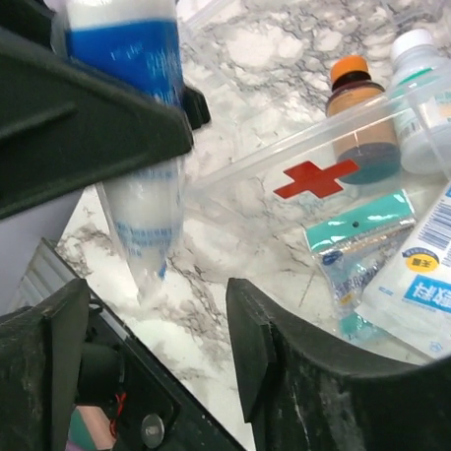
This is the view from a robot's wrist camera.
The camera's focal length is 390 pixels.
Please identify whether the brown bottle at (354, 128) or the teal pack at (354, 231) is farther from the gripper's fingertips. the teal pack
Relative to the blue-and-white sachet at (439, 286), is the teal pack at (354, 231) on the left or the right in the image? left
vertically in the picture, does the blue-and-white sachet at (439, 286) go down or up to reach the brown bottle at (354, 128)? up
